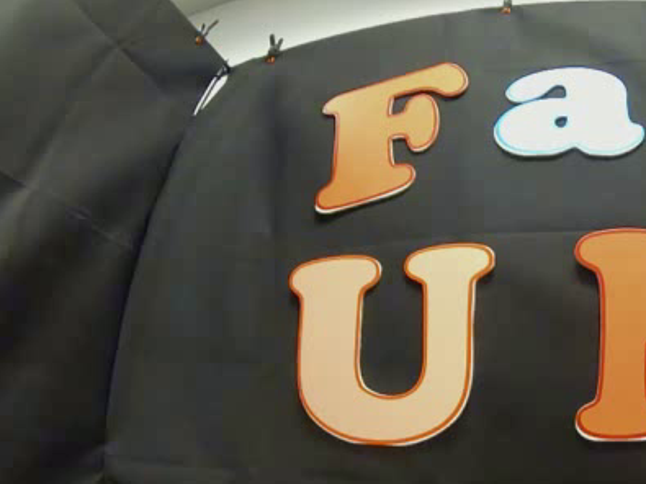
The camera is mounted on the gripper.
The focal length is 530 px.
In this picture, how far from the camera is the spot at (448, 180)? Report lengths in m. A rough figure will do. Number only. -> 0.81
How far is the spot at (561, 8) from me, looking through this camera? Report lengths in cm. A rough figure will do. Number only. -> 94
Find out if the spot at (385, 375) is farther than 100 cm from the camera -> nope
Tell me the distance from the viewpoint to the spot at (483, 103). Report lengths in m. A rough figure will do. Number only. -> 0.87
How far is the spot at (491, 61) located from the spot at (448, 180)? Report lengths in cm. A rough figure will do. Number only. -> 33
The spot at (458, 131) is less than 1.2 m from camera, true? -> yep
